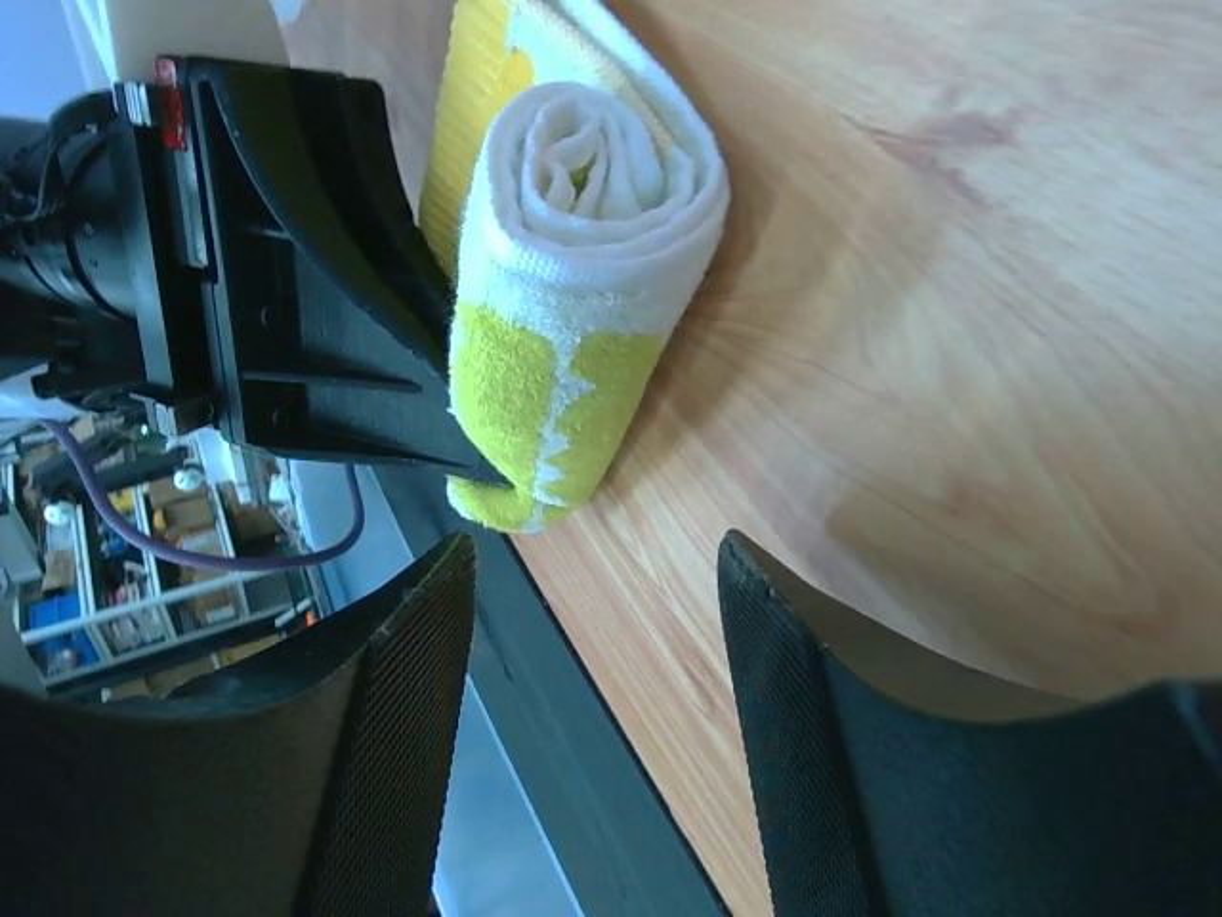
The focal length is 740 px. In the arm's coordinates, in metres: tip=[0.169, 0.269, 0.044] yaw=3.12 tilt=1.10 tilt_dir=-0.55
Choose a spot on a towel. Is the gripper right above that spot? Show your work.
Towel: pixel (575, 205)
Where the gripper would land: (735, 514)
Offset right in the image ≈ -0.014 m
Offset up in the image ≈ 0.067 m
Image right, in the arm's axes = (cos(yaw), sin(yaw)) = (cos(3.12), sin(3.12)) = (-1.000, 0.022)
Image up, in the arm's axes = (-sin(yaw), cos(yaw)) = (-0.022, -1.000)
Move = offset right × image right + offset up × image up = -0.014 × (-1.000, 0.022) + 0.067 × (-0.022, -1.000) = (0.013, -0.067) m
Goal = tip + move = (0.169, 0.269) + (0.013, -0.067) = (0.182, 0.202) m
Distance to move = √(0.013² + (-0.067)²) = 0.068 m
Lined up (within 0.02 m)? 0.068 ≥ 0.02, so no
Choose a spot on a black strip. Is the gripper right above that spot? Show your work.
Black strip: pixel (625, 858)
Where the gripper would land: (735, 514)
Offset right in the image ≈ -0.045 m
Offset up in the image ≈ -0.159 m
Image right, in the arm's axes = (cos(yaw), sin(yaw)) = (cos(3.12), sin(3.12)) = (-1.000, 0.022)
Image up, in the arm's axes = (-sin(yaw), cos(yaw)) = (-0.022, -1.000)
Move = offset right × image right + offset up × image up = -0.045 × (-1.000, 0.022) + (-0.159) × (-0.022, -1.000) = (0.048, 0.158) m
Goal = tip + move = (0.169, 0.269) + (0.048, 0.158) = (0.217, 0.427) m
Distance to move = √(0.048² + 0.158²) = 0.165 m
Lined up (within 0.02 m)? 0.165 ≥ 0.02, so no
